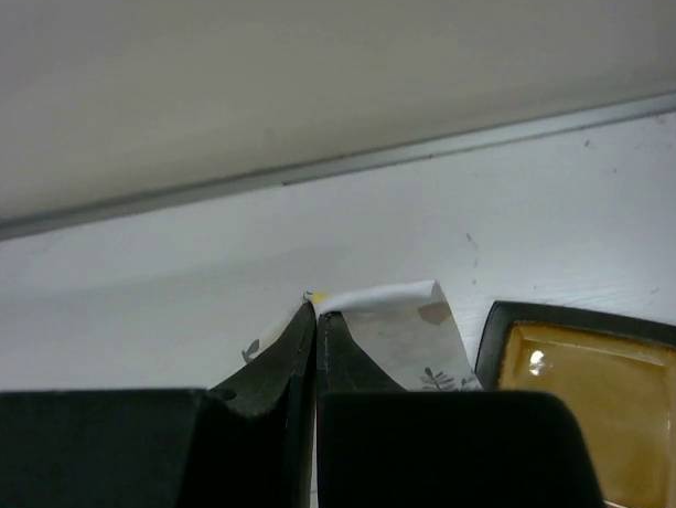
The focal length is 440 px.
What is the distance between the camera and pixel 141,277?
60.1 centimeters

What is the distance between the camera and pixel 280,170?
61.7 centimeters

What is the distance between the camera and pixel 158,188?
65.0 centimeters

What is the distance between the camera and pixel 664,136?
48.9 centimeters

What is the distance between the camera and pixel 145,148?
57.1 centimeters

